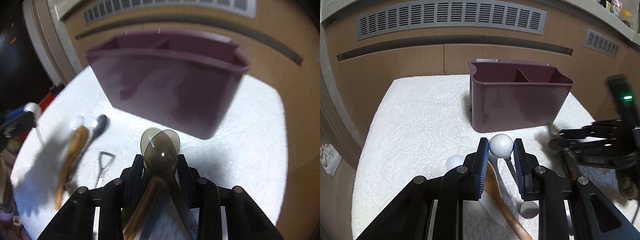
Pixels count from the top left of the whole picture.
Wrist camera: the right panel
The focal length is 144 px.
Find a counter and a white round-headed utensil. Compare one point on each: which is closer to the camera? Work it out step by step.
Counter: pixel (411, 128), depth ≈ 23.1 cm
White round-headed utensil: pixel (500, 145), depth ≈ 11.5 cm
Comparison: 11.5 < 23.1
Answer: white round-headed utensil
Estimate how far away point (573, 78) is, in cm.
54.3
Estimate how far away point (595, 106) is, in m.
0.721
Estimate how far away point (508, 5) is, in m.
0.323
